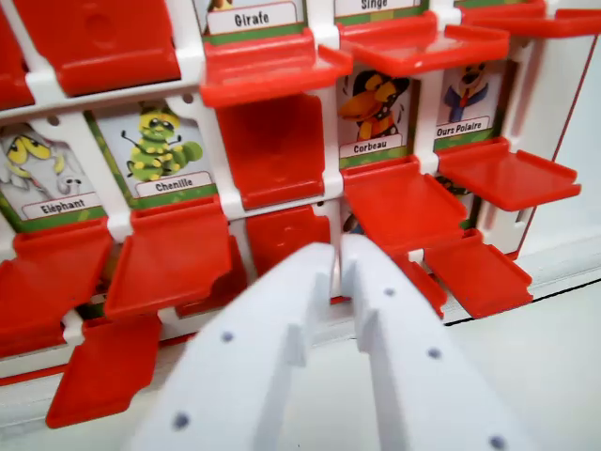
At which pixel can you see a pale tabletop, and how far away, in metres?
(554, 348), 0.155 metres

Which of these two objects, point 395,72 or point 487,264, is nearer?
point 395,72

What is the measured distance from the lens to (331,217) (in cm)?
10.9

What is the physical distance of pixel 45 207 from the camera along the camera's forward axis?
9.2 centimetres

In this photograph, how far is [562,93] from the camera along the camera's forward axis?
9.8 cm

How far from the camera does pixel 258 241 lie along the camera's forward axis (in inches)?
4.18

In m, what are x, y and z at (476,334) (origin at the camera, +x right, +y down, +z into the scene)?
(0.082, 0.057, 0.154)

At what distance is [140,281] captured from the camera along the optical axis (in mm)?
77

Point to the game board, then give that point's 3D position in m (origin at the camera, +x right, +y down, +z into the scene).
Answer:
(188, 56), at (-0.025, -0.035, 0.073)

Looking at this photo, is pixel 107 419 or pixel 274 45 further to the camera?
pixel 107 419

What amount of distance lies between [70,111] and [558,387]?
217 millimetres

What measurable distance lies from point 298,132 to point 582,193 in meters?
0.140

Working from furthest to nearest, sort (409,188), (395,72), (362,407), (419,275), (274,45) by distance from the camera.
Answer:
(362,407)
(419,275)
(409,188)
(274,45)
(395,72)

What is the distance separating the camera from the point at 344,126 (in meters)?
0.098

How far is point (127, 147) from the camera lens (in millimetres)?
87

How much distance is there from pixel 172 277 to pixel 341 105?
65mm

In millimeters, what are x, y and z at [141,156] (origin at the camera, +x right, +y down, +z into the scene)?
(-44, -16, 90)

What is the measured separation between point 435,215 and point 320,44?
51 millimetres

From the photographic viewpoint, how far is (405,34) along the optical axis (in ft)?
0.258
